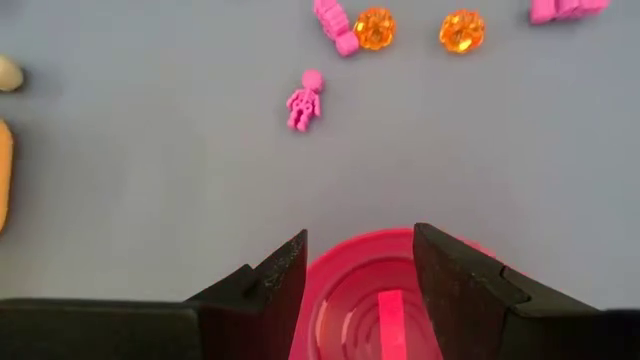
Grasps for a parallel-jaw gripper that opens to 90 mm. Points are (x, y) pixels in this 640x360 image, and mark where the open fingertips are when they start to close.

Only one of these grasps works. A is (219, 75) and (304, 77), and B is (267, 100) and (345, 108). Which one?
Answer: B

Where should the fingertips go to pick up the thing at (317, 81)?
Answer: [[272, 101], [340, 106]]

